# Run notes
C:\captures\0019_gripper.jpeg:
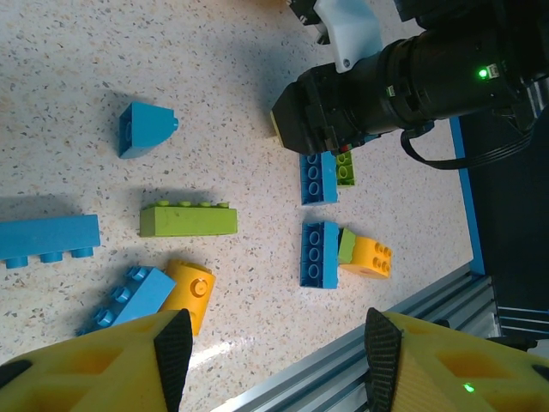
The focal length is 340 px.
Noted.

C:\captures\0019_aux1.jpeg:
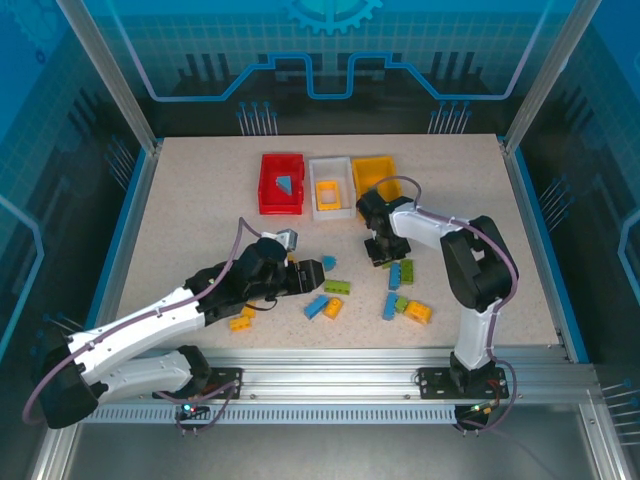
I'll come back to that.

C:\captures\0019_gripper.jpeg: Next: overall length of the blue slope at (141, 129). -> 0.043 meters
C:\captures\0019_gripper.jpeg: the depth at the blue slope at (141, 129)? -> 0.219 meters
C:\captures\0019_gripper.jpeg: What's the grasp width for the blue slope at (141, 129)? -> 0.031 meters
